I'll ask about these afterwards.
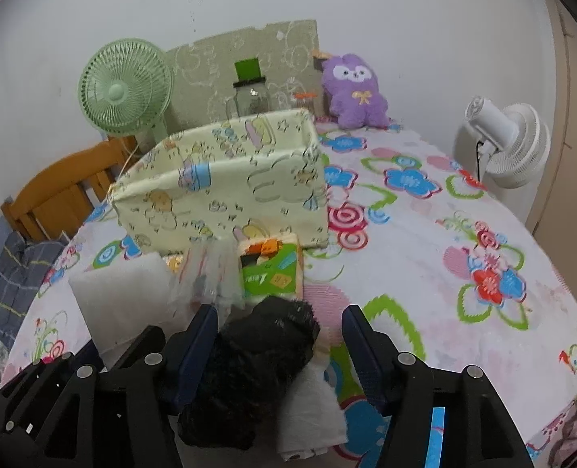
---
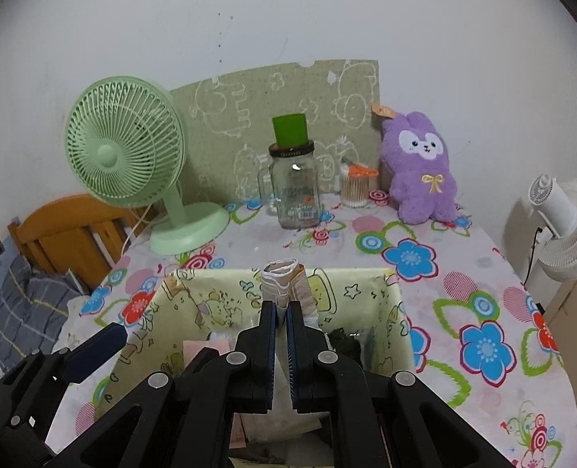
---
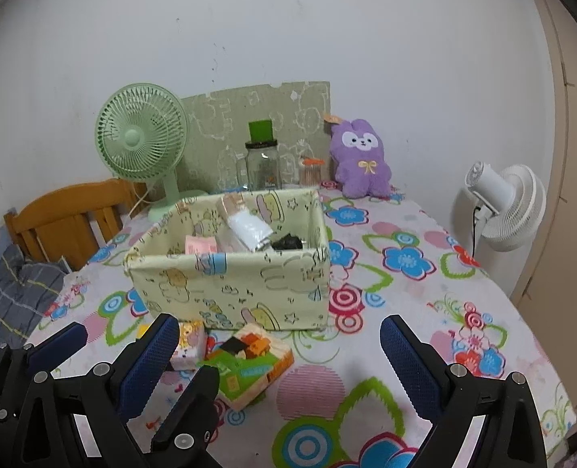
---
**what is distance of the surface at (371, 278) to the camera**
Approximately 12.0 in.

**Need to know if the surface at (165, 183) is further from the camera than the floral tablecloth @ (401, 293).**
yes

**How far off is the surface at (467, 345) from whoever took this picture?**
Around 7.4 in.

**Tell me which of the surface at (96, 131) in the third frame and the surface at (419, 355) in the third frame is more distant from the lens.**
It's the surface at (96, 131) in the third frame.

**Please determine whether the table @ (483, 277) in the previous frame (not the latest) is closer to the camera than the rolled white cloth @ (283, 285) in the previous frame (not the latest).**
no

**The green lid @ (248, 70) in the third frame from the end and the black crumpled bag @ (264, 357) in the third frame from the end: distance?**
Around 20.4 in, point to point.

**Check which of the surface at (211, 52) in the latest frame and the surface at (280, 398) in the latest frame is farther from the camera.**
That's the surface at (211, 52) in the latest frame.

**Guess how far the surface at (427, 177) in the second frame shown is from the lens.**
It's roughly 14.4 in from the lens.

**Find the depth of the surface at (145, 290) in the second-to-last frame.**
Around 13.4 in.

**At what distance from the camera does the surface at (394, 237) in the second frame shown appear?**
Roughly 14.6 in.

